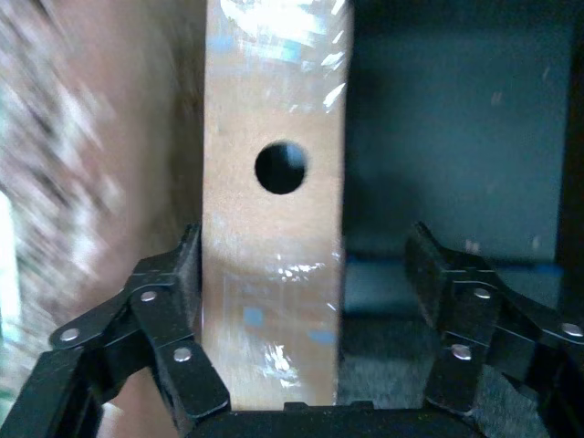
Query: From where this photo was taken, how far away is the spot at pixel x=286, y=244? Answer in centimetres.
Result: 13.9 centimetres
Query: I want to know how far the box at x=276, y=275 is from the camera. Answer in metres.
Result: 0.140 metres
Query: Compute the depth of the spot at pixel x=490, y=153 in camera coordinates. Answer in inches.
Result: 11.5 inches
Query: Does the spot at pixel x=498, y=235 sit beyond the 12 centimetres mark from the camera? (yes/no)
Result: yes
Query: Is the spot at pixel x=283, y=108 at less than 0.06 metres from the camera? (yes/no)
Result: no
